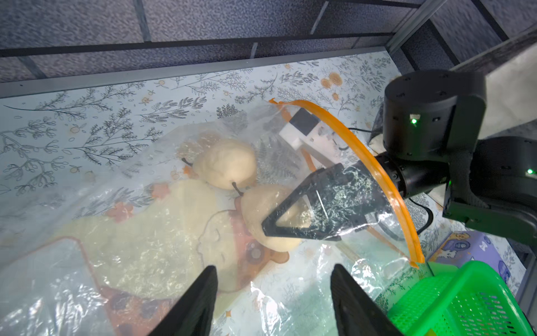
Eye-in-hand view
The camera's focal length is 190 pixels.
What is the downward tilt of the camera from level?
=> 62 deg
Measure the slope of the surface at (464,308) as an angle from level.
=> 72 deg
